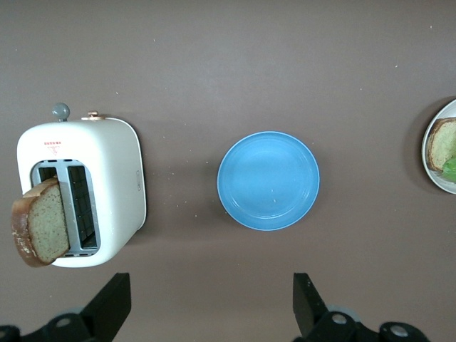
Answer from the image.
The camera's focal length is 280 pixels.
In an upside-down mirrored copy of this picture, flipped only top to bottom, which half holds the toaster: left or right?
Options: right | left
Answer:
left
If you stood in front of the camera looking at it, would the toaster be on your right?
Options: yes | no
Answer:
yes
